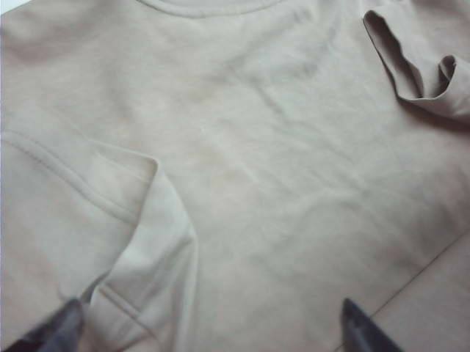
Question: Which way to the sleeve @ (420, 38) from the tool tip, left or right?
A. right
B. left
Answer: A. right

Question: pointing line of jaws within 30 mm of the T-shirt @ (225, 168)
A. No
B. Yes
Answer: B. Yes

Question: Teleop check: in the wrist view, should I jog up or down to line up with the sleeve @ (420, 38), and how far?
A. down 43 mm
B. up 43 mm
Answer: B. up 43 mm

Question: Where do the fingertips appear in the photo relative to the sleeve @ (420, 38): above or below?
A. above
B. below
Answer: B. below

